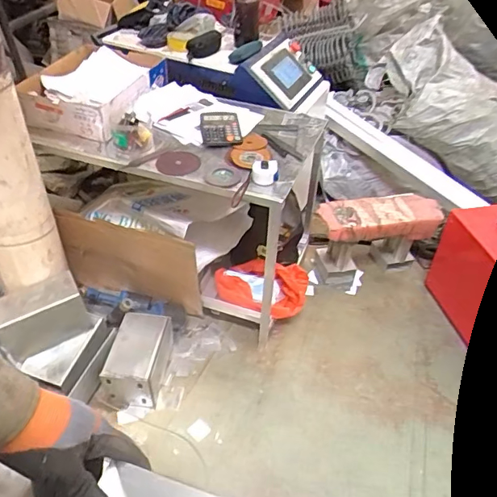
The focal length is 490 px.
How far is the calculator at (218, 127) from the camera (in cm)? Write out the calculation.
Endpoints: (200, 129), (240, 129)
Physical size ≈ 12.0 cm
Apparent size = 240 - 200 = 40 px
Depth = focal length × physical size / apparent size = 490 × 12.0 / 40 = 147.0 cm
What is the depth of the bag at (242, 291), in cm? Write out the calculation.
Endpoints: (214, 280), (305, 295)
Physical size ≈ 31.0 cm
Apparent size = √((305 - 214)² + (295 - 280)²) = 92 px
Depth = focal length × physical size / apparent size = 490 × 31.0 / 92 = 165.1 cm
